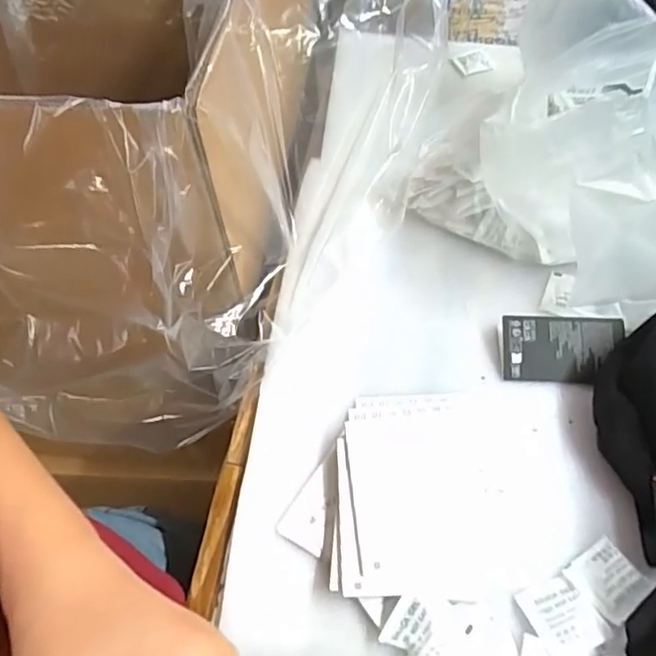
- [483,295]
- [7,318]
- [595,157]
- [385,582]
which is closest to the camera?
[385,582]

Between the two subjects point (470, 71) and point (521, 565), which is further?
point (470, 71)

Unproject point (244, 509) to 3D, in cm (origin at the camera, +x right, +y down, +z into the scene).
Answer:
(-5.6, 12.2, 40.1)

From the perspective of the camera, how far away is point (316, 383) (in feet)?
1.463

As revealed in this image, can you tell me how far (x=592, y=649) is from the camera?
335 millimetres

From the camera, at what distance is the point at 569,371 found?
0.447 m

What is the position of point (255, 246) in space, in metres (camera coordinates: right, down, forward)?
(-0.057, -0.064, 0.470)

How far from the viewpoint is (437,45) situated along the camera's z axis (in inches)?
19.85

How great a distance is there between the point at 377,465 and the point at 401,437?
0.100ft

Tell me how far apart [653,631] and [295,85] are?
0.539 meters

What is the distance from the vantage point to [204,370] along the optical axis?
0.414m

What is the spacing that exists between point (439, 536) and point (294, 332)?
0.589ft

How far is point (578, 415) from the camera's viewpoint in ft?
1.416

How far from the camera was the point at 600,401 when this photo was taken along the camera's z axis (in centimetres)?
41.4

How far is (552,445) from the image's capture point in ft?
1.385

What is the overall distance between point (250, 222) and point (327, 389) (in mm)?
140

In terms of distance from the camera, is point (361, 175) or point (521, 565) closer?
point (521, 565)

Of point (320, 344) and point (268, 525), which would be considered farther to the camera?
point (320, 344)

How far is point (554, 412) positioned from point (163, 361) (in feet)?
0.931

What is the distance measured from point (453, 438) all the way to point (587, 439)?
94 millimetres

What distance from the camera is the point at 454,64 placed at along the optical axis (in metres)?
0.687

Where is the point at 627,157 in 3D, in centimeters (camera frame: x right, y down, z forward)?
(19.5, -11.0, 38.6)

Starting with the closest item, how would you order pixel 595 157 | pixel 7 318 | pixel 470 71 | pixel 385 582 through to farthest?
pixel 385 582, pixel 595 157, pixel 7 318, pixel 470 71
